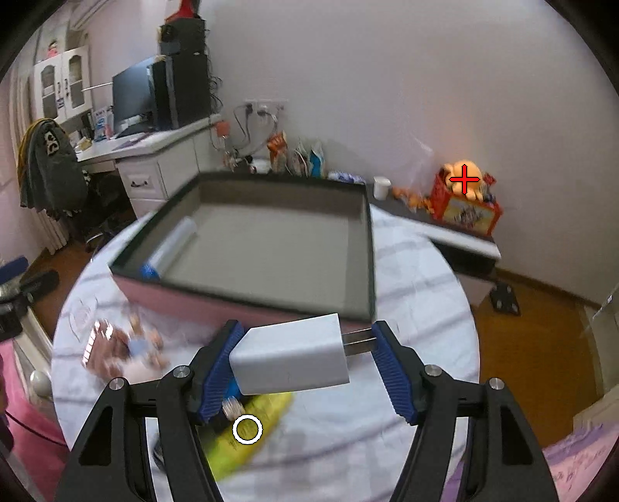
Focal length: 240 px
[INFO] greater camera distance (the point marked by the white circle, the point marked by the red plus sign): point marked by the red plus sign
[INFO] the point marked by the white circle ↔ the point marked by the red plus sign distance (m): 1.08
